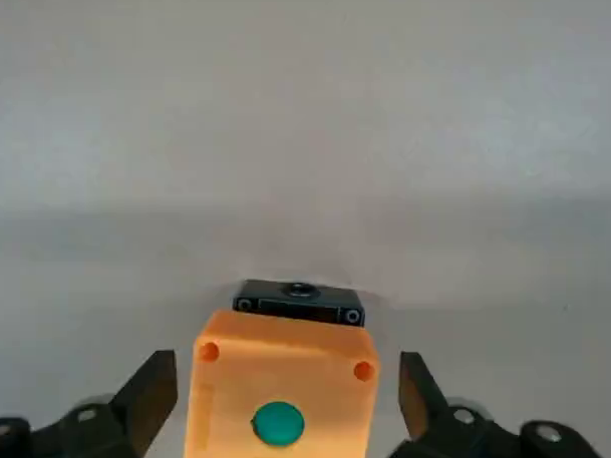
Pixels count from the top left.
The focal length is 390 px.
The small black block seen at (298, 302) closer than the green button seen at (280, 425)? no
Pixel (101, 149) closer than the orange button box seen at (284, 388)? no
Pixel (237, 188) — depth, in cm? 22.7 centimetres
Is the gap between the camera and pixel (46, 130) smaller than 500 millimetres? yes
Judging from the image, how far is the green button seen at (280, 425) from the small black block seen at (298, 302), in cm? 6.3 centimetres
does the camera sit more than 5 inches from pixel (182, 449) yes
